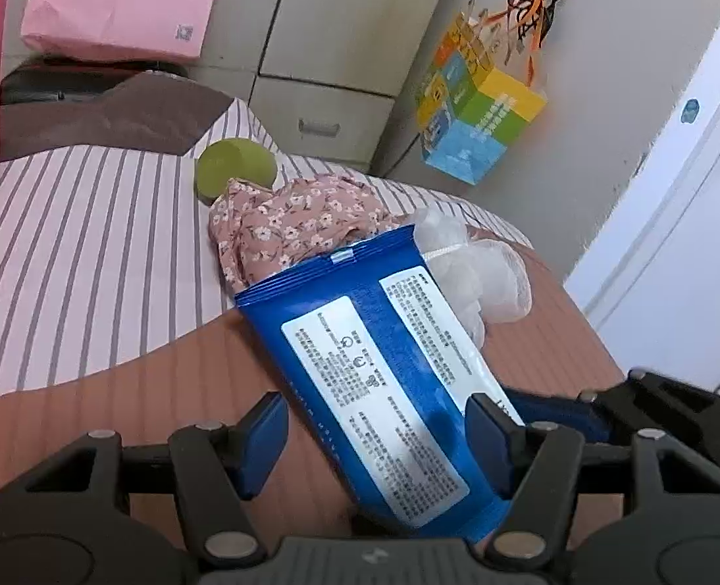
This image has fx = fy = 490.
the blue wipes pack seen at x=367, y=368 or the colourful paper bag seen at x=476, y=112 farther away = the colourful paper bag
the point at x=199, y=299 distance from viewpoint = 21.9 centimetres
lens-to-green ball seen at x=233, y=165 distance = 26.2 centimetres
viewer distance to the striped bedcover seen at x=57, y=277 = 19.2 centimetres
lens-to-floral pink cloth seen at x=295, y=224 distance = 20.3 centimetres
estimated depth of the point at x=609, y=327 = 75.2 centimetres
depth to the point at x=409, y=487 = 15.9 centimetres
